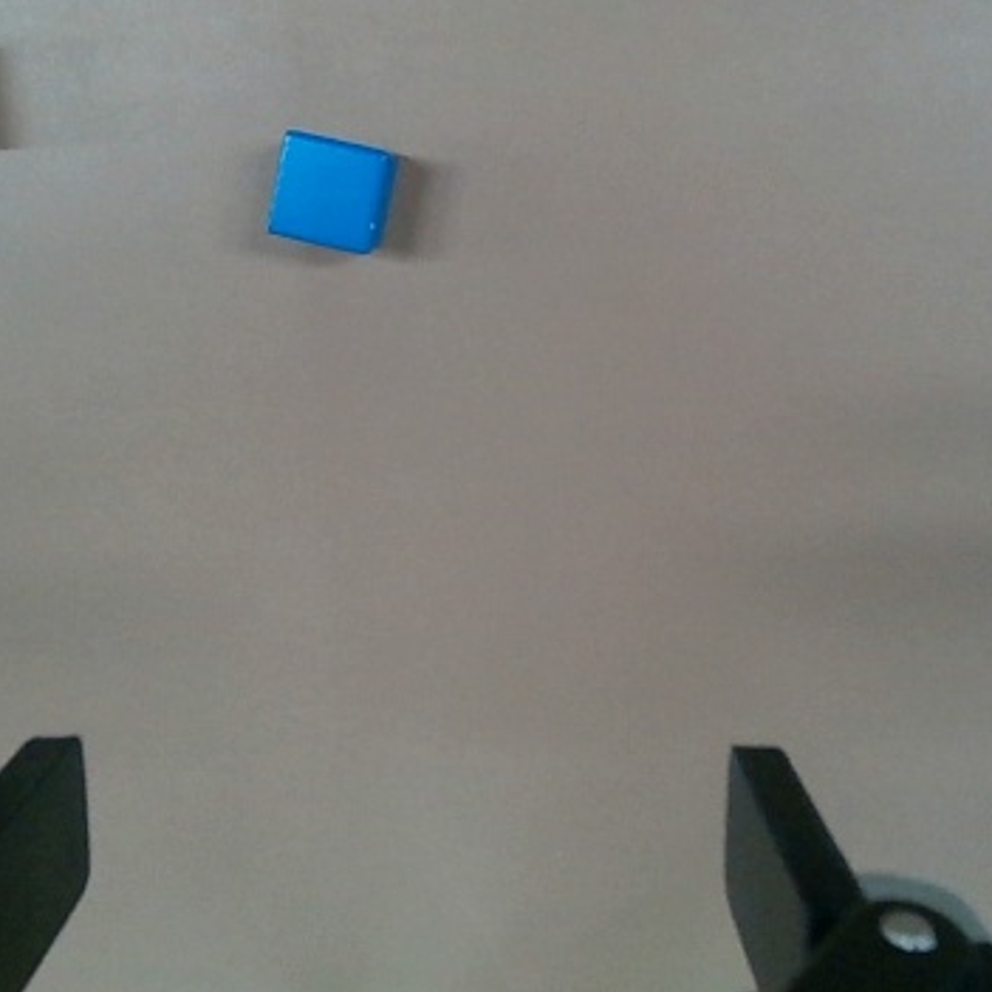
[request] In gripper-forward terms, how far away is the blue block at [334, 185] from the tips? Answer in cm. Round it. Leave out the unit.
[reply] 37
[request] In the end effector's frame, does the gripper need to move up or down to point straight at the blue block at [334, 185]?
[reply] up
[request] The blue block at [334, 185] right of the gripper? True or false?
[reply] false
